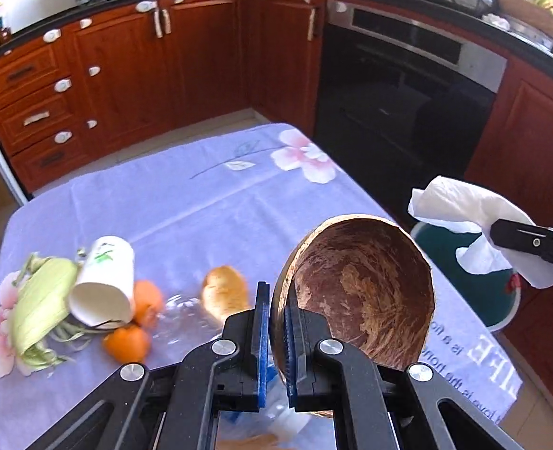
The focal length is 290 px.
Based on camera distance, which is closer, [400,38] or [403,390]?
[403,390]

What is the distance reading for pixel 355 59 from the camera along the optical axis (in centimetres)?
76.0

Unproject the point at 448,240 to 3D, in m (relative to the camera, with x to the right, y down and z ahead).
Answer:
(0.334, 0.033, 0.496)

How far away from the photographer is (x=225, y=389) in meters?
0.07

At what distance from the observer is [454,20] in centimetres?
43.4

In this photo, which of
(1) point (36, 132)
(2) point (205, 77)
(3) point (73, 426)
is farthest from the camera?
(2) point (205, 77)

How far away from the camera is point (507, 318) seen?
32.3 cm

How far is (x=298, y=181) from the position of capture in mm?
436

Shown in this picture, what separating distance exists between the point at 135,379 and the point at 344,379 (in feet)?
0.18

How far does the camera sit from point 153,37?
936mm

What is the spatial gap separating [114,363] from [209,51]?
50.41 inches

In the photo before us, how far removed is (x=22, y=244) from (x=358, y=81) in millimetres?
934

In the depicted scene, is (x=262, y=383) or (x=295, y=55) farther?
(x=295, y=55)

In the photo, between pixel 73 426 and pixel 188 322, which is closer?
pixel 73 426

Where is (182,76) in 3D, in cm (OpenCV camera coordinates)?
(-42.1, -66.1, 113.6)

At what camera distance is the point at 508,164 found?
0.50 metres

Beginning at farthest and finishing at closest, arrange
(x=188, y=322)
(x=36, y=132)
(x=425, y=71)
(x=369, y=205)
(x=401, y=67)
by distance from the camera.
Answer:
(x=36, y=132) → (x=401, y=67) → (x=425, y=71) → (x=369, y=205) → (x=188, y=322)

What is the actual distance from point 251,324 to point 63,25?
48.96 inches

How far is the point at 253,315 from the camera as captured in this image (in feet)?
0.32

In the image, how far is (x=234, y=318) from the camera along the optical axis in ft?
0.32

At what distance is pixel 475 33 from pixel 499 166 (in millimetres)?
307

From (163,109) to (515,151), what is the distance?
132.6 cm

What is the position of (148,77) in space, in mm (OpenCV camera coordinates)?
(-548, -628, 1049)
